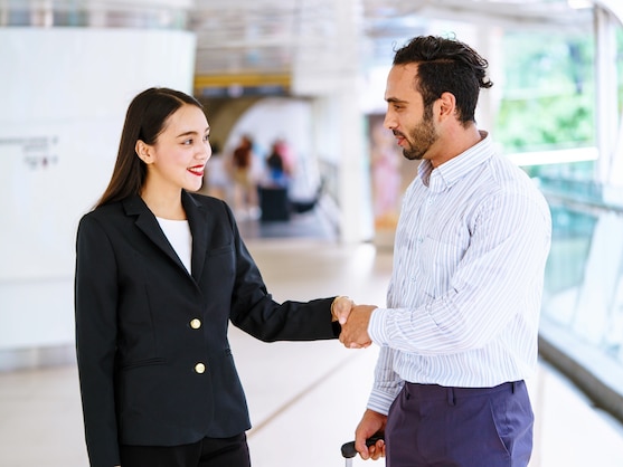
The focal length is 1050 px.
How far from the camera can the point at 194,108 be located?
2759 mm

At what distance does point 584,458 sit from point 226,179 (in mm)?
21051

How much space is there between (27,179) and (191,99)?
5228 millimetres

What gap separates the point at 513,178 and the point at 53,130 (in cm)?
580

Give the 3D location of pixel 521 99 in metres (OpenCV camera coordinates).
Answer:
(4.21, -2.68, 20.88)

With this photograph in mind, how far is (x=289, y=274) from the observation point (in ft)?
42.9

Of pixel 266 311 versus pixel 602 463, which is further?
pixel 602 463

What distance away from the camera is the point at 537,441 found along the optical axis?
5.58 metres

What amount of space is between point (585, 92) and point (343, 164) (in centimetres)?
465

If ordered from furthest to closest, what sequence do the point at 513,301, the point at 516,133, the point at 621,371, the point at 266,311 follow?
the point at 516,133 → the point at 621,371 → the point at 266,311 → the point at 513,301

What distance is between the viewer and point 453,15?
13515 mm

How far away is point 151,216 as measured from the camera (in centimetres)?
269

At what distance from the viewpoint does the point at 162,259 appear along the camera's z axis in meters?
2.66

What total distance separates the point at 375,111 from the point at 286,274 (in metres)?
6.01

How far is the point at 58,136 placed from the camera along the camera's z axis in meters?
7.73

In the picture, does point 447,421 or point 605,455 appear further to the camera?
point 605,455

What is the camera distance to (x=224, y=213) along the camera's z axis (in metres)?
2.88

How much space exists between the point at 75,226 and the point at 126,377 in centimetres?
486

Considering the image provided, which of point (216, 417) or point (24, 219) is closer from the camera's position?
point (216, 417)

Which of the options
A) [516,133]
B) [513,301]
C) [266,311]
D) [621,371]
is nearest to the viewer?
[513,301]

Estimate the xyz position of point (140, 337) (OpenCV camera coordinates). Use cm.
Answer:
(-43, 26, 262)

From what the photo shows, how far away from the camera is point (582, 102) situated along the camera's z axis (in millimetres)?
19751

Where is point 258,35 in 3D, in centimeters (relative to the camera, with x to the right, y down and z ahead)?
(-98, -370, 1951)
